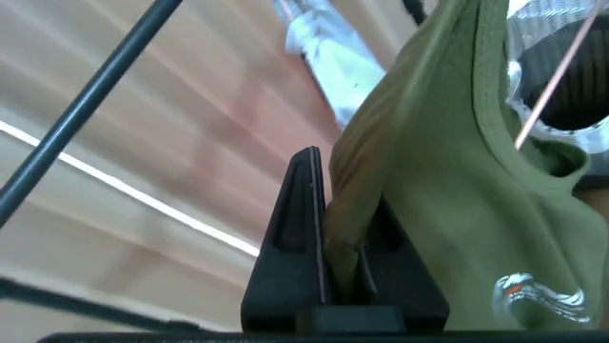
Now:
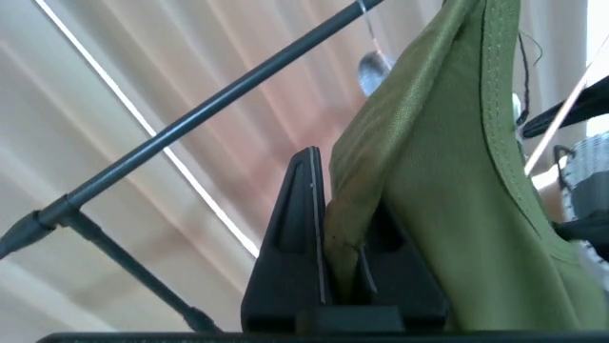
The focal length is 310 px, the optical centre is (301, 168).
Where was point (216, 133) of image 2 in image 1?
[138, 133]
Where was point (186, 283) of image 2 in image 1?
[171, 296]
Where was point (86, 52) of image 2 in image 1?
out of view
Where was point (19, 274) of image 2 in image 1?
out of view
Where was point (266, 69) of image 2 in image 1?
[144, 33]
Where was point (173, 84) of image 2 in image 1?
[65, 93]
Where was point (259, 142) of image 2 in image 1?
[190, 127]
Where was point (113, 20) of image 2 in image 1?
out of view
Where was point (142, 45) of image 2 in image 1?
out of view
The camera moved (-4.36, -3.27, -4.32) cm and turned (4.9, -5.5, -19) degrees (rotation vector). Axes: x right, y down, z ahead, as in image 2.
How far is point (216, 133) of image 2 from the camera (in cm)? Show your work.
In image 1: (138, 133)
Lens distortion: small
Without the rotation = (138, 133) rotated by (-4.9, 5.5, 19) degrees = (190, 117)
Shift in x = 190 - 216 = -26 px
Pixels from centre = 190 - 301 = -111 px
Depth = (focal length * move right - pixels from centre * move ahead) / shift = (310 * (-4.36) - (-111) * (-4.32)) / (-26) = (-1351.6 - 479.52) / (-26) = -1831.12 / (-26) = 70.4 cm
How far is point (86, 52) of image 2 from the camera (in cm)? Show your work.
In image 1: out of view, so can't triangulate
Estimated depth: about 56.0 cm
